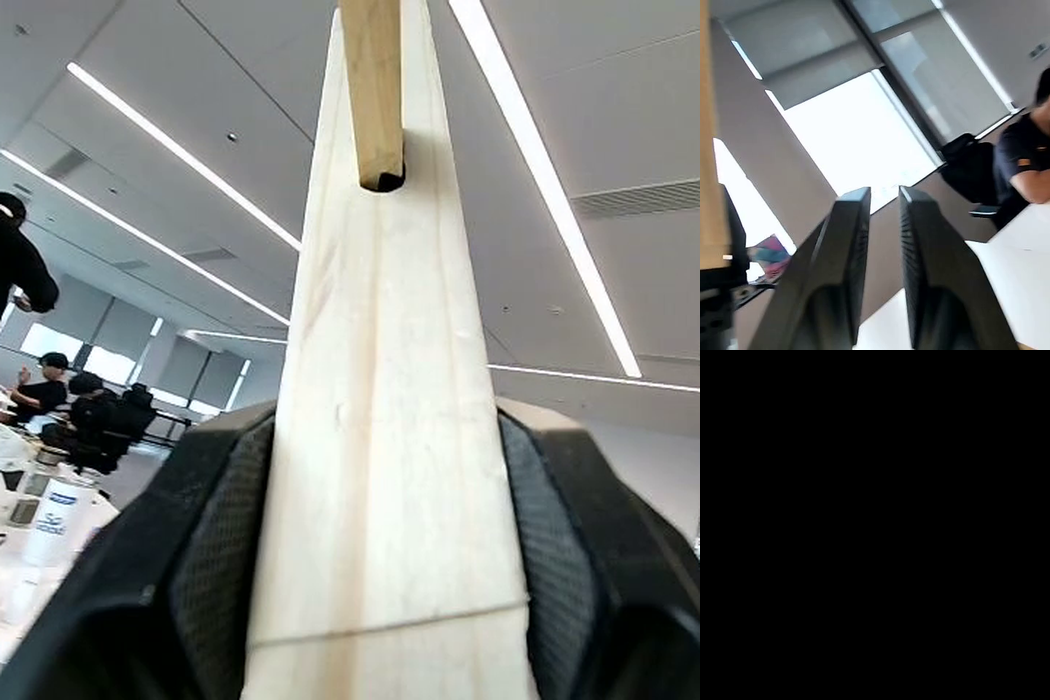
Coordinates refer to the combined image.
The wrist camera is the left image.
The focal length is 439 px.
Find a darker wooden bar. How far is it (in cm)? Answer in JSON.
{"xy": [373, 88], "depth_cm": 10.0}
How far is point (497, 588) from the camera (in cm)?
6.7
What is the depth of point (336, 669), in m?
0.063
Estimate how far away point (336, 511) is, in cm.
7.4
